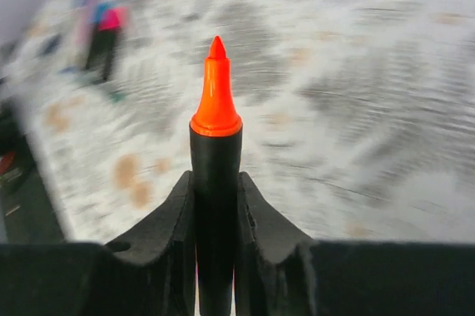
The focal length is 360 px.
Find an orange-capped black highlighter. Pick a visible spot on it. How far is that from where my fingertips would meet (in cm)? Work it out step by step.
Where the fingertips would meet: pixel (216, 179), depth ~ 14.9 cm
Orange-capped black highlighter: pixel (215, 122), depth ~ 10.8 cm
Ahead = object depth - fingertip depth = 10.8 - 14.9 = -4.1 cm
Right of the fingertips ~ 0.0 cm
Down from the fingertips ~ -2.2 cm
Total distance = sqrt(ahead**2 + right**2 + down**2) = sqrt((-4.1)**2 + 0.0**2 + (-2.2)**2) = 4.7 cm
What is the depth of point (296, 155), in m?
0.288
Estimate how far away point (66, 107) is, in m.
0.530
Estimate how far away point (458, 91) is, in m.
0.232
